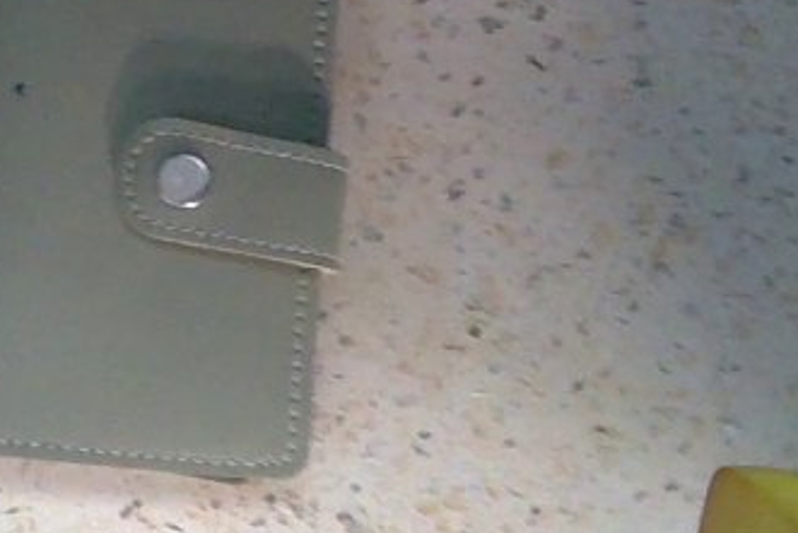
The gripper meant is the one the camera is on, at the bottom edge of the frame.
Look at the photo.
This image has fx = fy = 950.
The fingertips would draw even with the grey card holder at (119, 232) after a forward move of 8.4 cm.
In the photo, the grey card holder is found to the left of the gripper.
